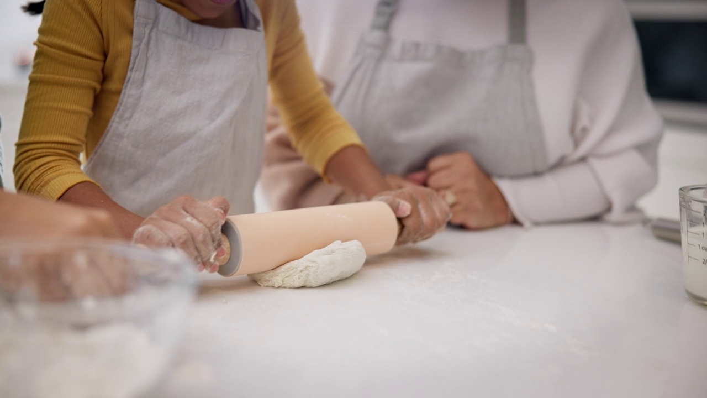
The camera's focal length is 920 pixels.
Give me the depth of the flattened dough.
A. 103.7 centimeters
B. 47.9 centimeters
A

